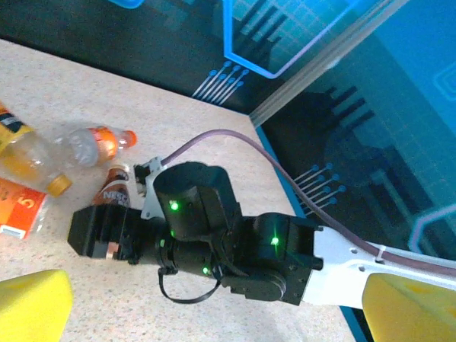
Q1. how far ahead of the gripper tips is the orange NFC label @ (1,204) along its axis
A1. Approx. 19.6 centimeters.

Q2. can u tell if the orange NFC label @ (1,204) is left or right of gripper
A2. Left.

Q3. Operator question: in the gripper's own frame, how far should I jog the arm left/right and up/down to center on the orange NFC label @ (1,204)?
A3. Left 23.1 centimeters; down 9.6 centimeters.

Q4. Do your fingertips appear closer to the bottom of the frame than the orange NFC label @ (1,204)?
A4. Yes.

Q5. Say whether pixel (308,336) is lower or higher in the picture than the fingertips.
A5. Lower.

